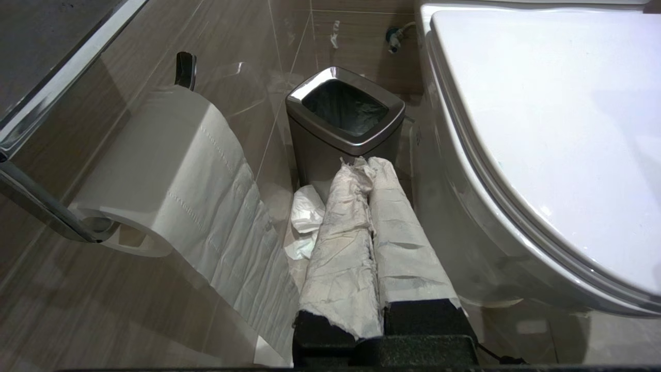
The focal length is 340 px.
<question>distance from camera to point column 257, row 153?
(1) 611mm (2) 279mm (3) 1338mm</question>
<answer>1</answer>
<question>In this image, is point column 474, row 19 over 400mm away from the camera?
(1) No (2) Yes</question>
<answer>2</answer>
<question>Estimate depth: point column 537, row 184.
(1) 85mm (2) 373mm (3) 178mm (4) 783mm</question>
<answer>2</answer>
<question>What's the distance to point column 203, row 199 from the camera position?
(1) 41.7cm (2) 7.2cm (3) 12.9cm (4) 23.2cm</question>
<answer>4</answer>
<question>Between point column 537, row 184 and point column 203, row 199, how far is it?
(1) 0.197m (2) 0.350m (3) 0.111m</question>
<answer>2</answer>
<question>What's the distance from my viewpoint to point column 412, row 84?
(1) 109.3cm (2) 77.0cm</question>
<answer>1</answer>
